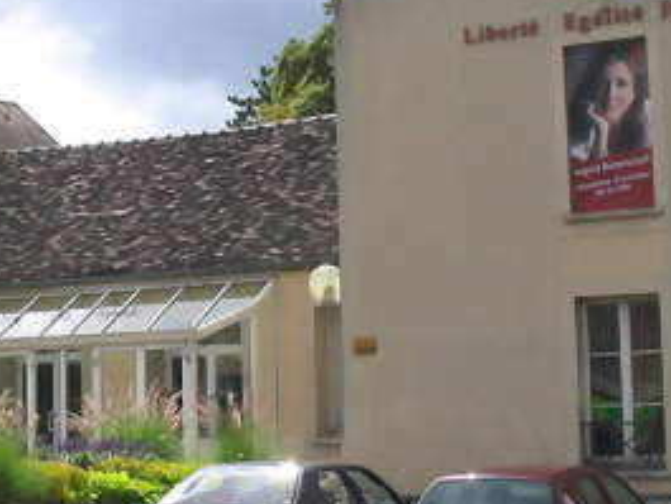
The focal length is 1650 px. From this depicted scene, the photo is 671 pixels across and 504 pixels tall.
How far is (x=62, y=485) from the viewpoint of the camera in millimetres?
15889

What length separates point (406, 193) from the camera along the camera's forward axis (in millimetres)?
19289

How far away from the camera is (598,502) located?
1395 cm

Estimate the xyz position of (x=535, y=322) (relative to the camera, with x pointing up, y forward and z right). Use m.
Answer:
(-0.79, 18.62, 2.20)

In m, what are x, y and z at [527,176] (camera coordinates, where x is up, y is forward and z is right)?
(0.86, 18.85, 2.15)

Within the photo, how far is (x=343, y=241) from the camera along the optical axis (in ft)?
64.3

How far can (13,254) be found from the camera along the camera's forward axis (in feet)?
91.2

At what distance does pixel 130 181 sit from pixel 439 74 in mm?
10957

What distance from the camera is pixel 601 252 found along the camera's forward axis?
1845 cm

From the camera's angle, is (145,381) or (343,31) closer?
(343,31)

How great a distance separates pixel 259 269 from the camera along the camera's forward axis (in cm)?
2424

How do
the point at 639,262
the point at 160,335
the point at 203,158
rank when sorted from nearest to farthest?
the point at 639,262 < the point at 160,335 < the point at 203,158

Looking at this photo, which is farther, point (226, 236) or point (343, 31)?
point (226, 236)

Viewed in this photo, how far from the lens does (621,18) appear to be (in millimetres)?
18570

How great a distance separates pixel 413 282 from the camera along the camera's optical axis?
19.2 metres

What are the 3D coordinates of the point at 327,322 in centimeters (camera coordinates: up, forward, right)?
(-102, 2383, -12)

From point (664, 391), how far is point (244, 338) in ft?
24.5

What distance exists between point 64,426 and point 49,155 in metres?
9.91

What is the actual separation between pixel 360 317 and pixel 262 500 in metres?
5.58

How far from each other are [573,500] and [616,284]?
5.40m

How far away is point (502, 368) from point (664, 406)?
1.79m

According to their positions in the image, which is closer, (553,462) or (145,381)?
(553,462)

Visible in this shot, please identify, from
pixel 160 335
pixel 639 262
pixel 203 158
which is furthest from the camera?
pixel 203 158
